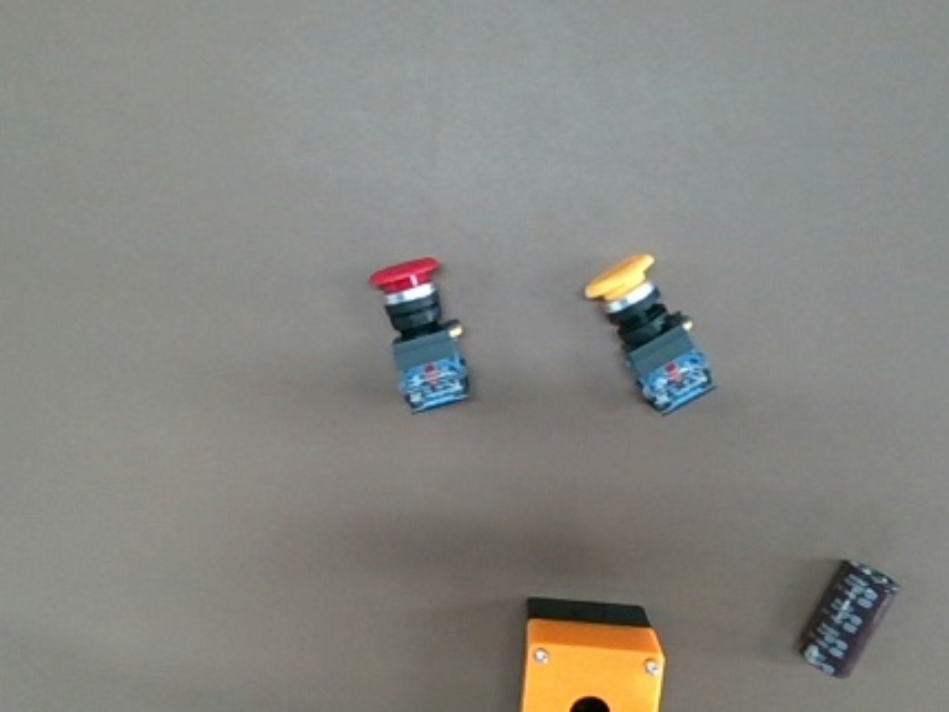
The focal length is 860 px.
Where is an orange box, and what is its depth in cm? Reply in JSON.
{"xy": [593, 686], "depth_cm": 46.0}
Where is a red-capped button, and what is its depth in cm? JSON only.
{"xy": [411, 273], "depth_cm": 44.5}
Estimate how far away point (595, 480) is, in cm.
49.6
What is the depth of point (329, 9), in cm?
44.7
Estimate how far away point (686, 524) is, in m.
0.498
